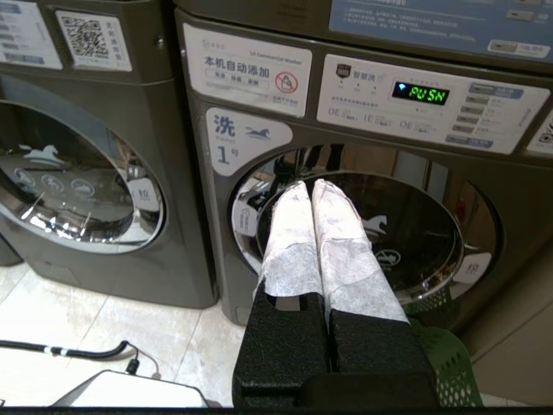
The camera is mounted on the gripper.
Which is nearer to us in this shot, the green laundry basket at (448, 358) or the surface at (2, 301)? Format: JSON
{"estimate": "green laundry basket at (448, 358)"}

Need depth of the surface at (451, 219) from the camera. Give it in cm. Format: JSON
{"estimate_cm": 66.6}

In three-dimensional space, how far apart are the green laundry basket at (448, 358) and the surface at (451, 219) in cm? Format: JSON
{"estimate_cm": 47.3}

Quick check: how far is the surface at (227, 332) from the surface at (2, 301) in cm? Format: JSON
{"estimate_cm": 77.5}

How far is the surface at (449, 208) from where the picture was taken in cm? Format: JSON
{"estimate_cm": 64.6}

Could you estimate how far the surface at (237, 309) is from the camera in cm? Format: JSON
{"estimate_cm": 114.3}

